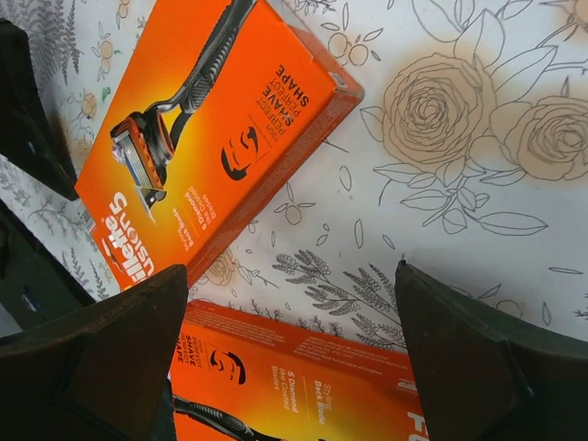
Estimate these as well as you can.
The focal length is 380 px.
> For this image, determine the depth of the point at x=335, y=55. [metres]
0.156 m
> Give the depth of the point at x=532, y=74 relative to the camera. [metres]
0.119 m
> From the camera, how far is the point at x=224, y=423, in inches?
8.1 in
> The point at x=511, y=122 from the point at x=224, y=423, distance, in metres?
0.200 m
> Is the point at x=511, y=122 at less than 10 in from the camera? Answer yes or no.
Yes
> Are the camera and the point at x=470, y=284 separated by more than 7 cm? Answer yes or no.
Yes
